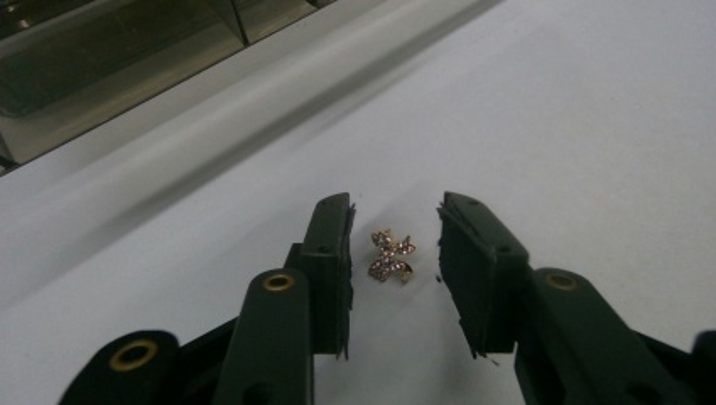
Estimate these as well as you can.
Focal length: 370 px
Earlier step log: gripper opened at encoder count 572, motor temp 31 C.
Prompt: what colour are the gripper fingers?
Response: Dark green to black

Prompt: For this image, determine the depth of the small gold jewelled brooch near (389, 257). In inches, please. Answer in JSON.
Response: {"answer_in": 5}

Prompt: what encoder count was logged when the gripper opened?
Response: The logged encoder count was 572.

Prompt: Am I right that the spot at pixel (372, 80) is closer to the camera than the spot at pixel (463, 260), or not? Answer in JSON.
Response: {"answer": false}

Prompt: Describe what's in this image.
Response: A dark two-fingered gripper is open around a small sparkly ornament on a pale surface, with part of a clear compartmented container at the top left.

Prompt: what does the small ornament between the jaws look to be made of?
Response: It looks like gold-coloured metal set with small sparkly stones.

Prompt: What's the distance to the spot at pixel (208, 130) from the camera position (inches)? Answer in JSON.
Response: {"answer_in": 6}

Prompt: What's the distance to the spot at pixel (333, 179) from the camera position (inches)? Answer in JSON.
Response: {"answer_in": 5}

